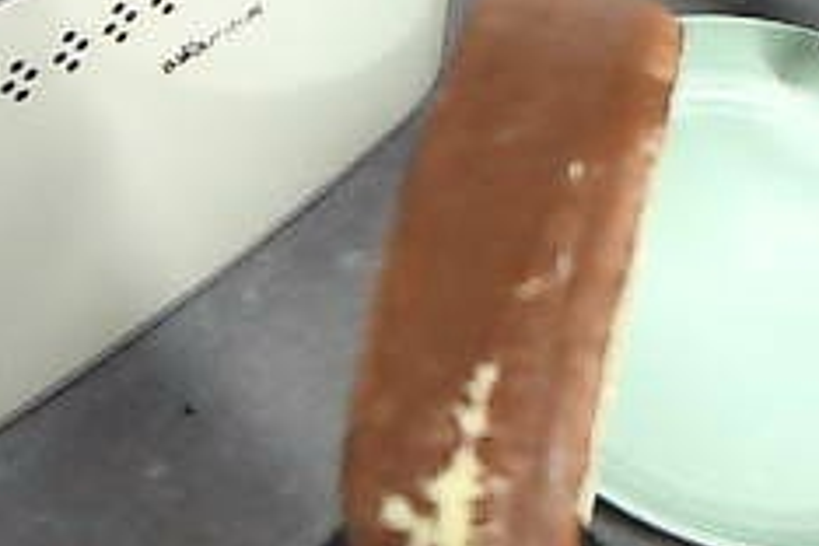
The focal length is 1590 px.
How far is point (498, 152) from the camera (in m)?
0.099
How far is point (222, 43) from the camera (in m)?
0.394
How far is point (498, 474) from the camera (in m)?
0.091
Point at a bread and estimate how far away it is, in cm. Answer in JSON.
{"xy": [491, 334], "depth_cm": 9.2}
